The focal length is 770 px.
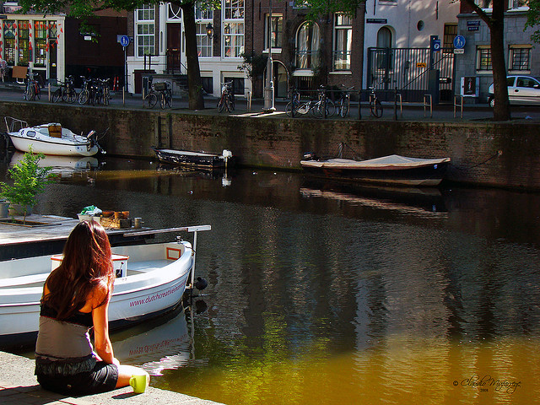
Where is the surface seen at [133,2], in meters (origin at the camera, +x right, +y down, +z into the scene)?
(-4.81, -7.07, 27.05)

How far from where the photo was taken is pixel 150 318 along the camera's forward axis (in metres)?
9.71

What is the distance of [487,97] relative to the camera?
3241 cm

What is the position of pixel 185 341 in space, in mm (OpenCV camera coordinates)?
(-1017, 1664, 9188)

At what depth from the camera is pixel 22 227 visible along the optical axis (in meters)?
11.6

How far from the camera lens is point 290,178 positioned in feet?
79.0

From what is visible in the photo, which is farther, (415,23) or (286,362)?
(415,23)

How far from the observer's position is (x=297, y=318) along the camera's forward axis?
9.98 metres

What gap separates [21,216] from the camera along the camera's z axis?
12.3 meters

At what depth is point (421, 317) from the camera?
1012 cm

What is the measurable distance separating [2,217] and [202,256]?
130 inches

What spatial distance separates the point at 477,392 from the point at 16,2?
45842 millimetres

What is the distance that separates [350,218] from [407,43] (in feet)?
64.5

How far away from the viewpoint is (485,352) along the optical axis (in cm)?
884

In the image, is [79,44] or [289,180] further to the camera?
[79,44]

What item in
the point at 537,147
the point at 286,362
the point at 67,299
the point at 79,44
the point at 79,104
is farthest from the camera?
the point at 79,44

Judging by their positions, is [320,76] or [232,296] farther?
[320,76]

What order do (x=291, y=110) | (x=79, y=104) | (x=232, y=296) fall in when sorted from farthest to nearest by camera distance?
(x=79, y=104), (x=291, y=110), (x=232, y=296)

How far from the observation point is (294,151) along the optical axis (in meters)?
25.5

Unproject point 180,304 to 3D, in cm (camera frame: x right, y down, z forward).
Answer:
(-123, 140, 1055)

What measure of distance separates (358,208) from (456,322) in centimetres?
903

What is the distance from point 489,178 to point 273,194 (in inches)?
249

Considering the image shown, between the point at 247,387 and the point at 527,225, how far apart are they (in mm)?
10647
